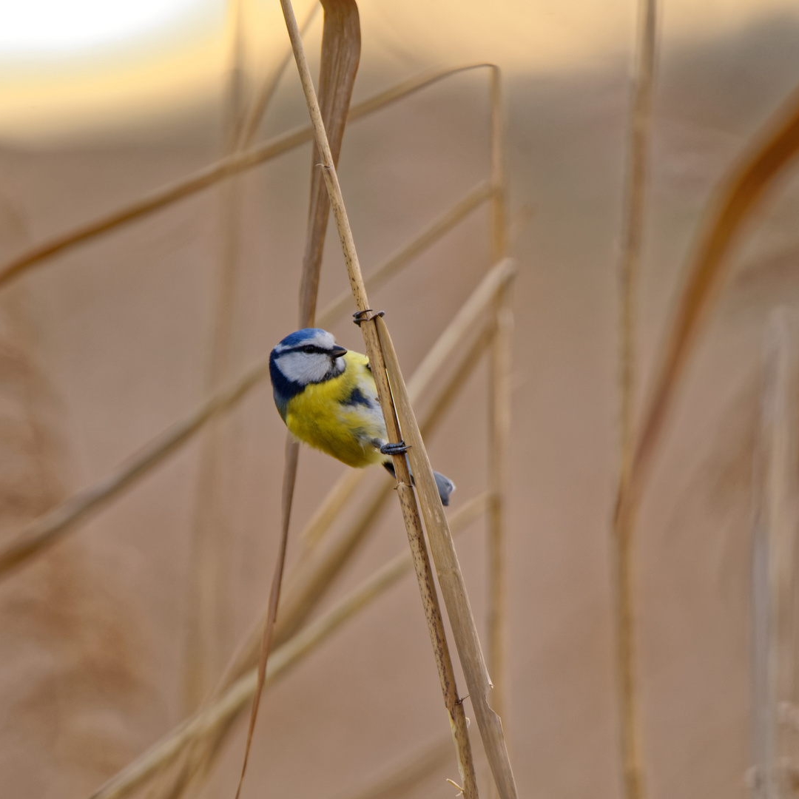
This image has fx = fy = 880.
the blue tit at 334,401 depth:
13.3 inches
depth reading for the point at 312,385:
13.5 inches
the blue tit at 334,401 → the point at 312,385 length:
0.5 inches
